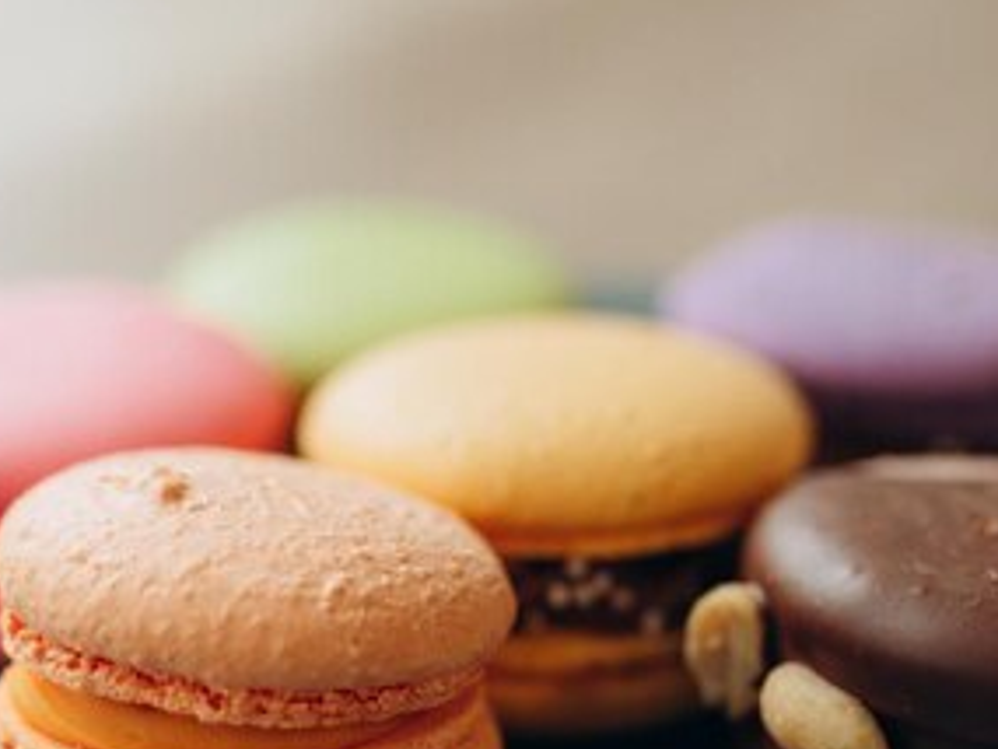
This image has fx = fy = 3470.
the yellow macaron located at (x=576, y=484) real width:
40 mm
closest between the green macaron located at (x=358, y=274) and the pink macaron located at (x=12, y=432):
The pink macaron
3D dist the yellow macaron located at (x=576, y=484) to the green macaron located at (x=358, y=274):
72 mm
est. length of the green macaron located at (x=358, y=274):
45 mm
